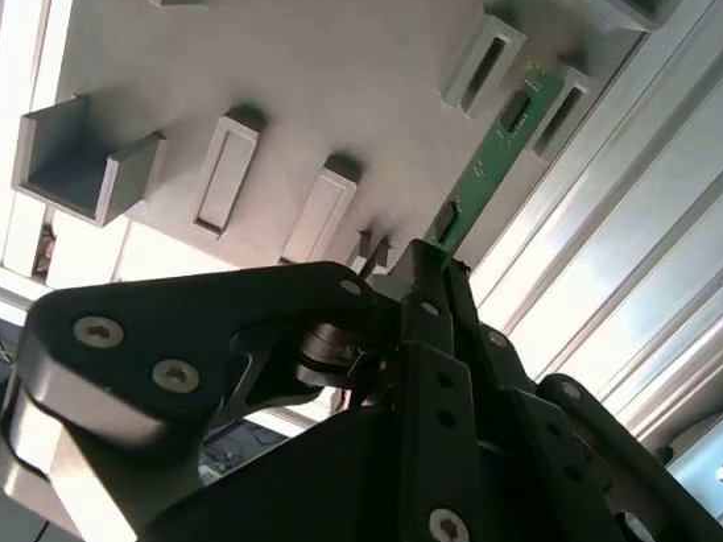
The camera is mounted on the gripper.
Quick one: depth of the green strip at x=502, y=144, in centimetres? 15.8 centimetres
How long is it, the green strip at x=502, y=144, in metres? 0.060 metres
